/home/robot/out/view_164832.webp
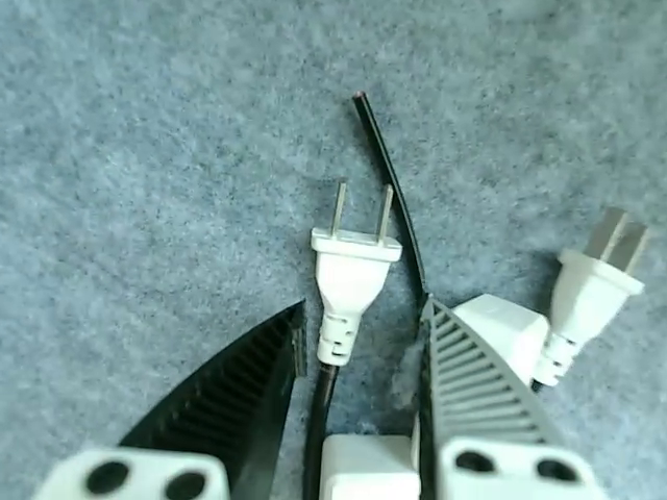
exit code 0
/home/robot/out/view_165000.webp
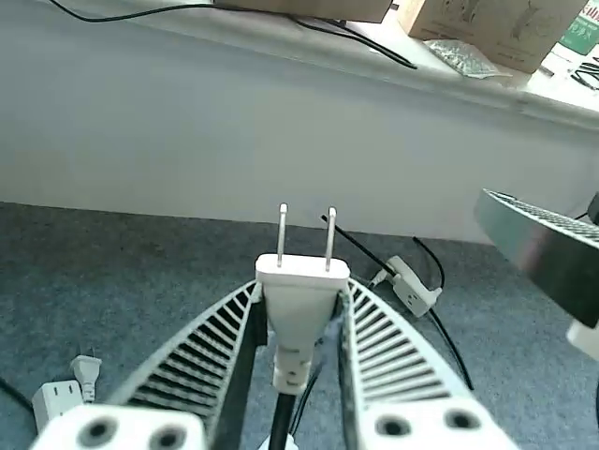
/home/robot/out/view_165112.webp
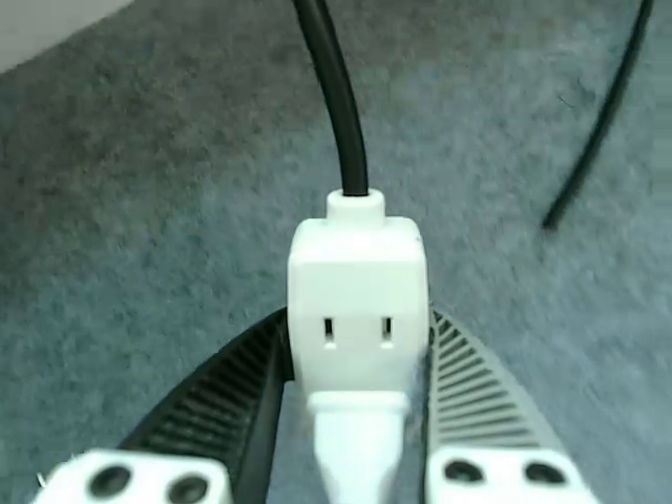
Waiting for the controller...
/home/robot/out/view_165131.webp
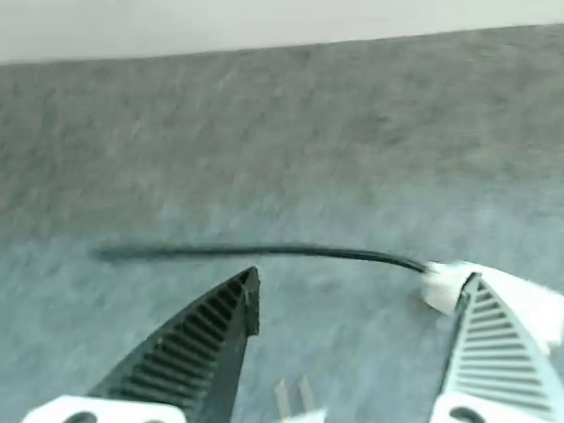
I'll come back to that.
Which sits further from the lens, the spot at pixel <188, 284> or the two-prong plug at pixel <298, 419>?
From the camera's viewpoint, the farther of the two-prong plug at pixel <298, 419> and the spot at pixel <188, 284> is the spot at pixel <188, 284>.

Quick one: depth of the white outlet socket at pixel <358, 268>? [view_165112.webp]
Relative to the camera, the white outlet socket at pixel <358, 268> sits at a depth of 4.5 in.

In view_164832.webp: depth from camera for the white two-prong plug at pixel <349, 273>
The range from the camera to the white two-prong plug at pixel <349, 273> is 4.8 in.

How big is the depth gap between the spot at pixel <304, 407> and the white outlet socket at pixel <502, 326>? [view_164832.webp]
Taking the white outlet socket at pixel <502, 326> as the reference, the spot at pixel <304, 407> is farther away by 0.8 in.

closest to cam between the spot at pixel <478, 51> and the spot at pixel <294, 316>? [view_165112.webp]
Looking at the spot at pixel <478, 51> and the spot at pixel <294, 316>, the camera sits closer to the spot at pixel <294, 316>.

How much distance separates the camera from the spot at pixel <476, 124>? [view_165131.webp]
The spot at pixel <476, 124> lies at roughly 9.1 in from the camera.

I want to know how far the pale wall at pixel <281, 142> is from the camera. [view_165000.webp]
The pale wall at pixel <281, 142> sits 19.7 in from the camera.

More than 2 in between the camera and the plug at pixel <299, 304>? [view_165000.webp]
yes

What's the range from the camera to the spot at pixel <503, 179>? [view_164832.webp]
From the lens, the spot at pixel <503, 179> is about 5.1 in away.

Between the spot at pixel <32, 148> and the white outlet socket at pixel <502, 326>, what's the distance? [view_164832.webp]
The Euclidean distance from the spot at pixel <32, 148> to the white outlet socket at pixel <502, 326> measures 5.1 in.

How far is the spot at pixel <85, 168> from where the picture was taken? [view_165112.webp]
The distance between the lens and the spot at pixel <85, 168> is 8.9 in.

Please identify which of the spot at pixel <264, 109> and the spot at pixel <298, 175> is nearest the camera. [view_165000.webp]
Depth-wise, of the spot at pixel <264, 109> and the spot at pixel <298, 175>, the nearer is the spot at pixel <264, 109>.

